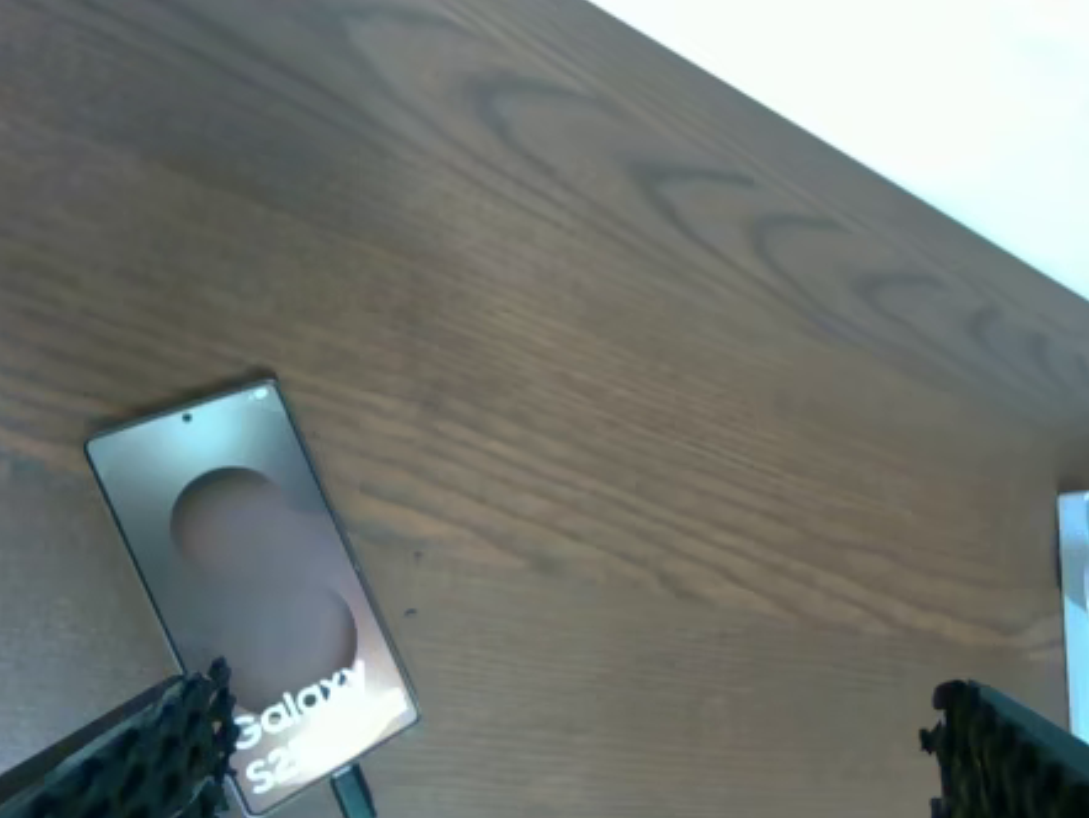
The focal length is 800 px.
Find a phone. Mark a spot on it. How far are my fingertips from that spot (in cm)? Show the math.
Where the fingertips would meet: pixel (595, 725), depth ≈ 9.5 cm
Phone: pixel (232, 530), depth ≈ 32.4 cm
Forward = object depth - fingertip depth = 32.4 - 9.5 = 22.9 cm
Right of the fingertips ≈ -14.9 cm
Down from the fingertips ≈ 0.2 cm
Total distance = √(forward² + right² + down²) = √(22.9² + (-14.9)² + 0.2²) = 27.3 cm
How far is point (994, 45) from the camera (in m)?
0.497
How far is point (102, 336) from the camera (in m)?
0.320
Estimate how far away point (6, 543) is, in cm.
29.1
